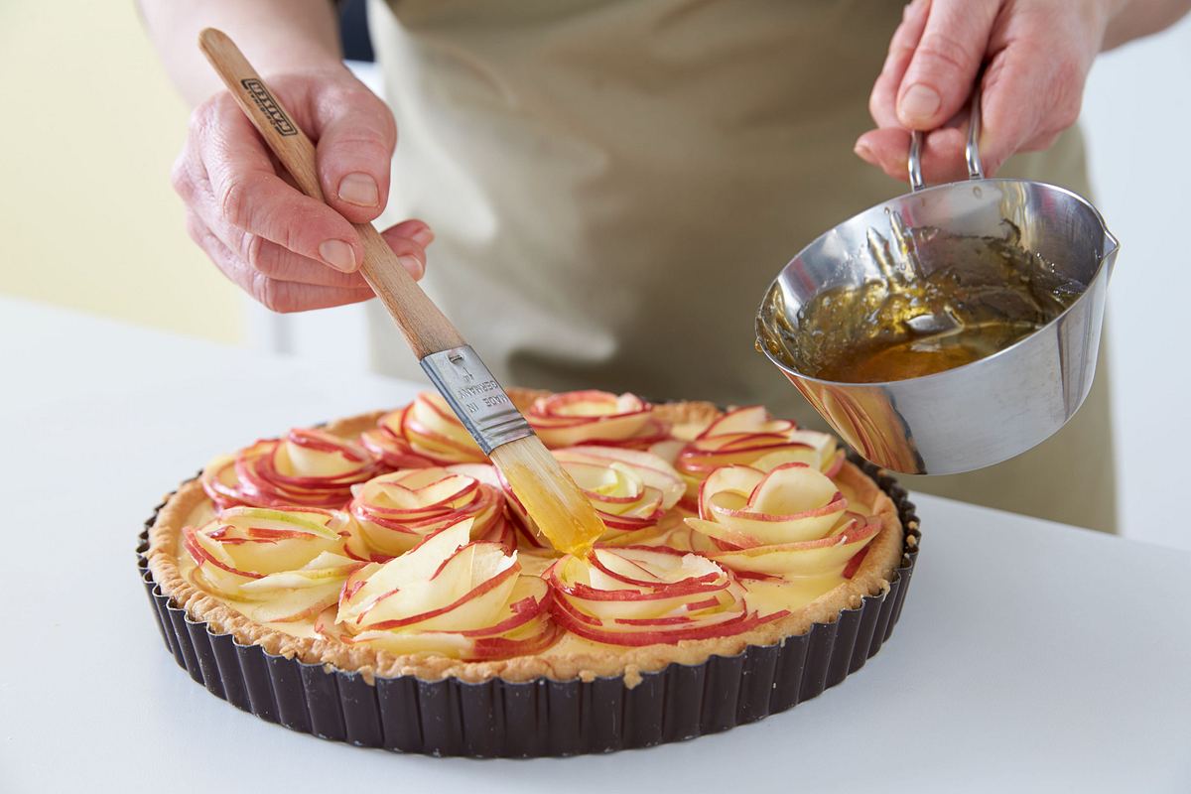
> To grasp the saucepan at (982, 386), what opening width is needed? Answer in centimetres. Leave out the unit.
11.3
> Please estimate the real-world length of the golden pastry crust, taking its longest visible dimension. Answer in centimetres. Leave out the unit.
24.5
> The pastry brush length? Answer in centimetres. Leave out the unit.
23.3
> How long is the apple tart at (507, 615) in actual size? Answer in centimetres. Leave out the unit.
27.0
